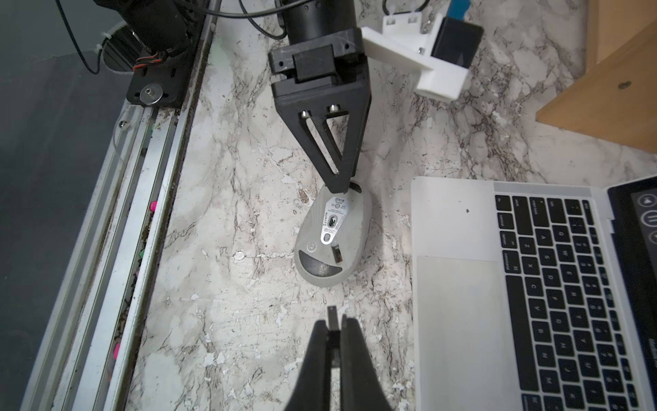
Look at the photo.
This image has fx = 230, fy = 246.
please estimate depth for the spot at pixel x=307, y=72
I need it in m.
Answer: 0.149 m or so.
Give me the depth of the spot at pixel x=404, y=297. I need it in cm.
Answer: 23.6 cm, roughly.
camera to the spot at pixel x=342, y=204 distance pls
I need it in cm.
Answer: I'd estimate 21.6 cm.
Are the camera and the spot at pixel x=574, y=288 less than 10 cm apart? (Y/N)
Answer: N
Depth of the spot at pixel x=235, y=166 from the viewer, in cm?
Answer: Roughly 28.3 cm from the viewpoint.
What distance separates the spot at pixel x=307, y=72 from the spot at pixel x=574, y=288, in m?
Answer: Looks like 0.311 m.
